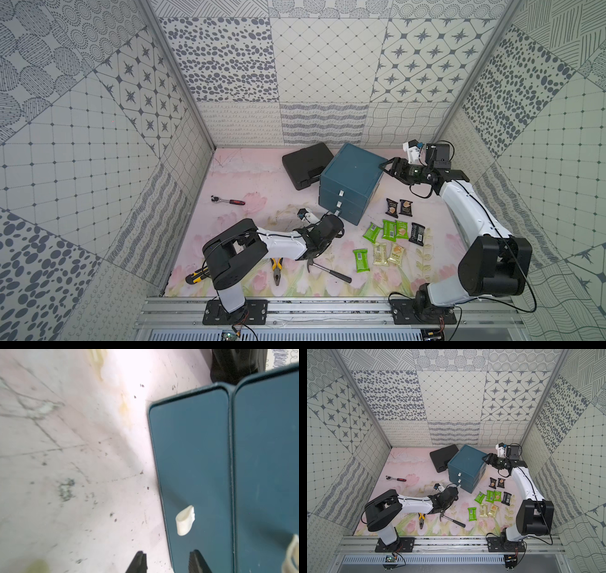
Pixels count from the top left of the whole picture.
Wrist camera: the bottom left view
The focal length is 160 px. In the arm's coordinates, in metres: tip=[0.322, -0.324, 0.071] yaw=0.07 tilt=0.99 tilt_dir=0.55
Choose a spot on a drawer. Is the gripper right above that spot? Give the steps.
Drawer: at (191, 457)
Spot straight below the gripper: (117, 536)
Error right in the image ≈ 0.035 m
Error up in the image ≈ 0.060 m
Image right, in the arm's axes = (cos(yaw), sin(yaw)) = (cos(0.07), sin(0.07)) = (0.998, 0.070)
Image up, in the arm's axes = (-sin(yaw), cos(yaw)) = (-0.070, 0.998)
Move = error right × image right + error up × image up = 0.035 × (0.998, 0.070) + 0.060 × (-0.070, 0.998) = (0.031, 0.062) m
New position = tip + move = (0.322, -0.324) + (0.031, 0.062) = (0.353, -0.262) m
Distance to move = √(0.031² + 0.062²) = 0.069 m
Lined up (within 0.02 m)? 0.069 ≥ 0.02, so no
